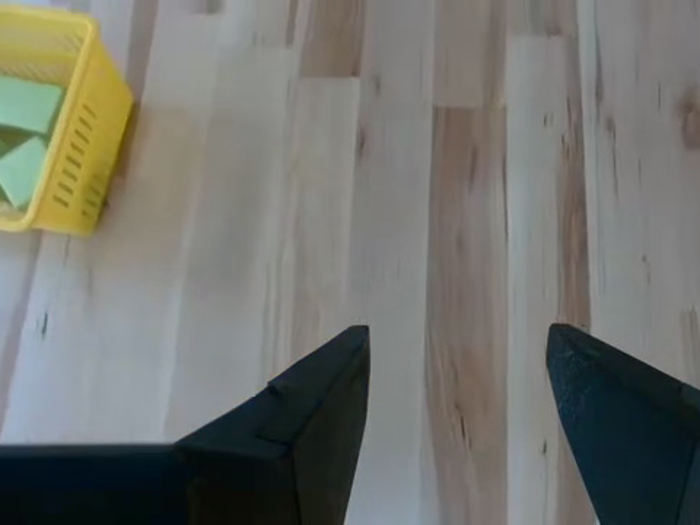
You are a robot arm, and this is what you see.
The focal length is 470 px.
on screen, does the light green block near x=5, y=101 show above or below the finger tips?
above
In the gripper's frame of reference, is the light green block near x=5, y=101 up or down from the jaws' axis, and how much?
up 5.3 centimetres
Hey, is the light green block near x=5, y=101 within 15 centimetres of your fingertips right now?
no
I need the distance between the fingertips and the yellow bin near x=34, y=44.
~30.2 centimetres
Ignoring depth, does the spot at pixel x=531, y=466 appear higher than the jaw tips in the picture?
no
